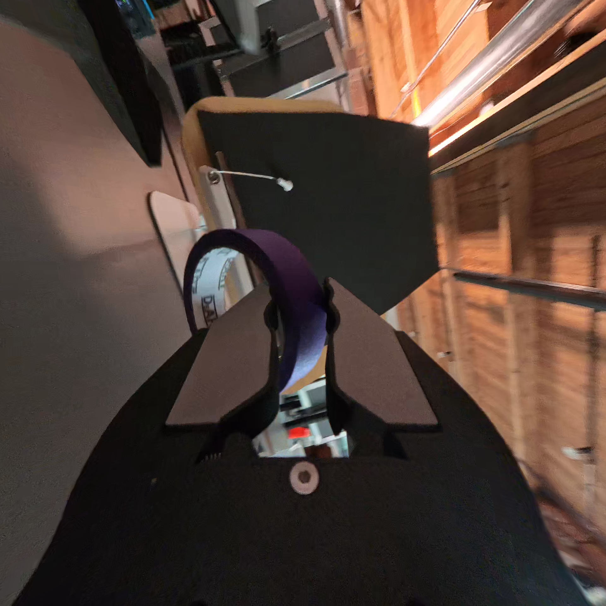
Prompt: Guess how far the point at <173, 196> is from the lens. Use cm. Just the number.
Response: 37

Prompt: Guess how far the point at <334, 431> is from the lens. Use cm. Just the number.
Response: 8

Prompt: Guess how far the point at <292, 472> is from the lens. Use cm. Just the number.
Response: 5

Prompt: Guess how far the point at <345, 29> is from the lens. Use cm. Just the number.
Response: 448

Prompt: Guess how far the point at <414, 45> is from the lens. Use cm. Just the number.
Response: 343

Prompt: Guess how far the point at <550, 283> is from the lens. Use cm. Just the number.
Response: 227

